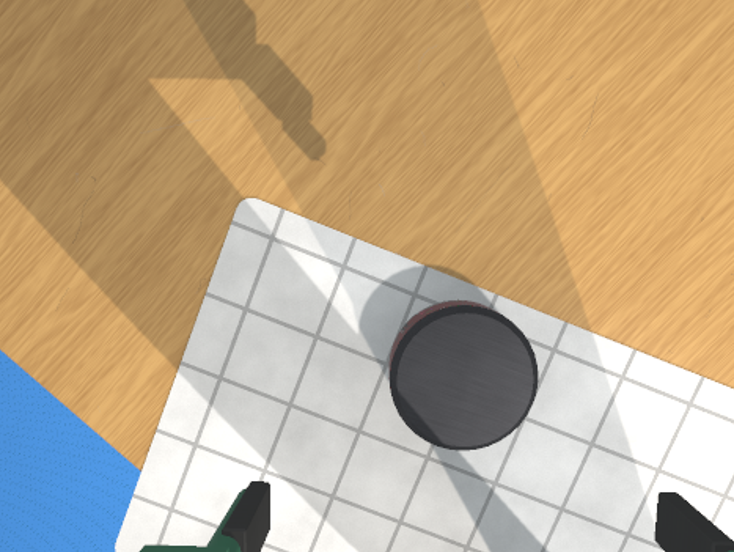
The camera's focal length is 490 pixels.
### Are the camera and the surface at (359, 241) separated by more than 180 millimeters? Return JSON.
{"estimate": true}

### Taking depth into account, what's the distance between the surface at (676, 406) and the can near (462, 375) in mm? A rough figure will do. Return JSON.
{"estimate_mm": 150}

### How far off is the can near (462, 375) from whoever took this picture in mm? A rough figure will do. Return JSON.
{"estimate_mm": 271}

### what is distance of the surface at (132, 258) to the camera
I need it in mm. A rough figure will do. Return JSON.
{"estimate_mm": 310}

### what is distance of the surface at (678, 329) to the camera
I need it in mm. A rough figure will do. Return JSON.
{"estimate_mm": 301}

